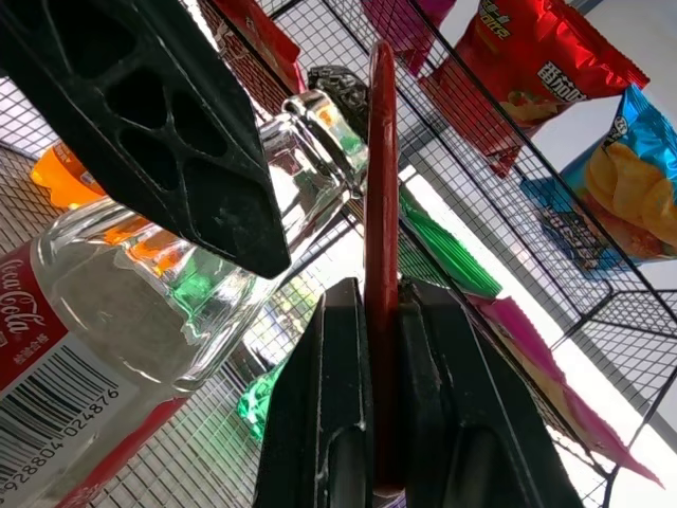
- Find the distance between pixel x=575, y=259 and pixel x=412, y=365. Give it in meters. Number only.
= 0.439
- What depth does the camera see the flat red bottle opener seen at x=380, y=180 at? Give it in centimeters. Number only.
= 8.7
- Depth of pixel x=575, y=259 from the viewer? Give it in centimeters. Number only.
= 43.3
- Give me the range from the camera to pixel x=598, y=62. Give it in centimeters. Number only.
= 31.3
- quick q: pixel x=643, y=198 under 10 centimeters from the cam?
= No
